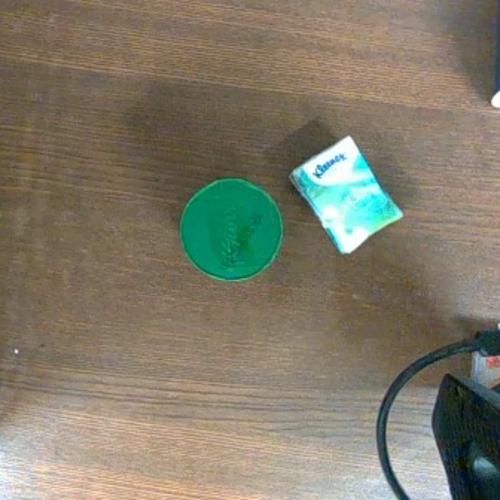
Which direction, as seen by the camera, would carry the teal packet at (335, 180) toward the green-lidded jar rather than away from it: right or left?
left

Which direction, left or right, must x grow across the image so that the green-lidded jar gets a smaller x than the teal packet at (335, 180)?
right

